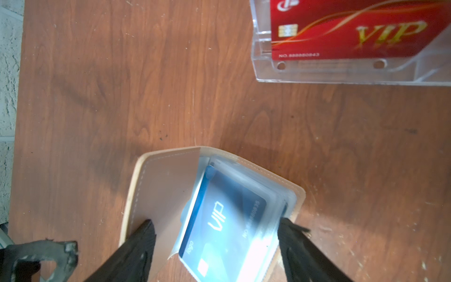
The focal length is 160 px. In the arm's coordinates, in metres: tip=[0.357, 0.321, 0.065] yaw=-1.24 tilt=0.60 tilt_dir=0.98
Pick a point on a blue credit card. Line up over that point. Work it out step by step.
Blue credit card: pixel (229, 209)
Going straight down, the gripper lands at: (233, 208)
Gap right in the picture: about -0.004 m
Gap up in the picture: about -0.001 m
Picture right, in the arm's axes = (cos(yaw), sin(yaw)) = (cos(-1.24), sin(-1.24)) = (0.325, -0.946)
Picture up, in the arm's axes = (-sin(yaw), cos(yaw)) = (0.946, 0.325)
Move = gap right * picture right + gap up * picture up = -0.004 * (0.325, -0.946) + (-0.001) * (0.946, 0.325) = (-0.002, 0.003) m
Target = tip + move = (0.357, 0.321) + (-0.002, 0.003) = (0.355, 0.324) m
Length of the move = sqrt((-0.002)^2 + 0.003^2) = 0.004 m
Lined up before moving (within 0.02 m)? 0.004 < 0.02, so yes
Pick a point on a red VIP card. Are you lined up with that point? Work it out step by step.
Red VIP card: pixel (317, 28)
Going straight down, the gripper lands at: (233, 208)
Gap right in the picture: about 0.054 m
Gap up in the picture: about 0.114 m
Picture right, in the arm's axes = (cos(yaw), sin(yaw)) = (cos(-1.24), sin(-1.24)) = (0.325, -0.946)
Picture up, in the arm's axes = (-sin(yaw), cos(yaw)) = (0.946, 0.325)
Move = gap right * picture right + gap up * picture up = 0.054 * (0.325, -0.946) + 0.114 * (0.946, 0.325) = (0.125, -0.014) m
Target = tip + move = (0.357, 0.321) + (0.125, -0.014) = (0.482, 0.307) m
Length of the move = sqrt(0.125^2 + (-0.014)^2) = 0.126 m
Lined up (within 0.02 m)? 0.126 >= 0.02, so no
